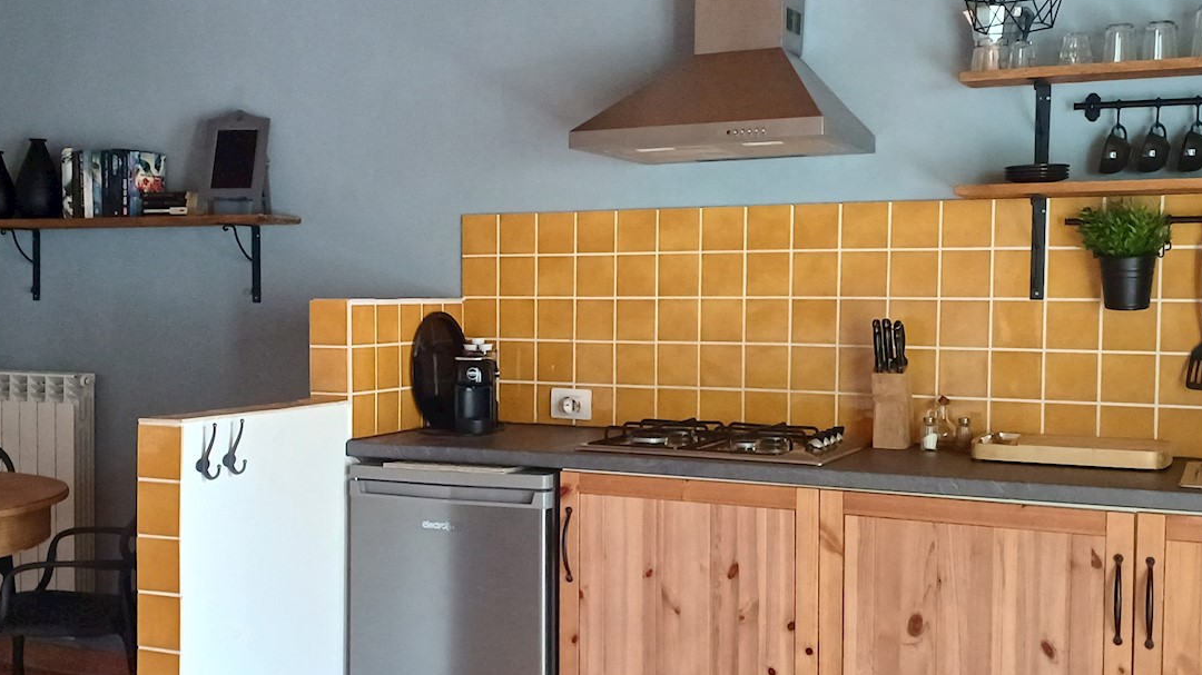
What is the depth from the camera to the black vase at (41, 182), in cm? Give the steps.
Edge pixels: (38, 137), (38, 218)
Actual span across the line of sight ~ 26.7 cm
Span in the image = 218 - 137 = 81 px
Focal length ~ 1420 px
Distance = focal length * actual span / span in the image = 1420 * 26.7 / 81 = 468.1 cm
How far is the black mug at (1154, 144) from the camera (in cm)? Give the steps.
Edge pixels: (1160, 115), (1133, 167)
Actual span across the line of sight ~ 13.2 cm
Span in the image = sqrt((1160 - 1133)**2 + (167 - 115)**2) = 59 px
Distance = focal length * actual span / span in the image = 1420 * 13.2 / 59 = 317.7 cm
